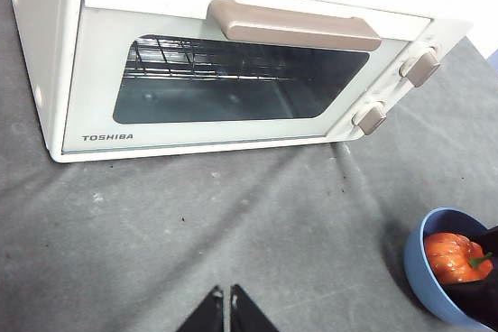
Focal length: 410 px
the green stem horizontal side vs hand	Right
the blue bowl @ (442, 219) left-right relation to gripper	Right
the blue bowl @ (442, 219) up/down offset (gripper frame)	0.11 m down
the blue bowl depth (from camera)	0.47 m
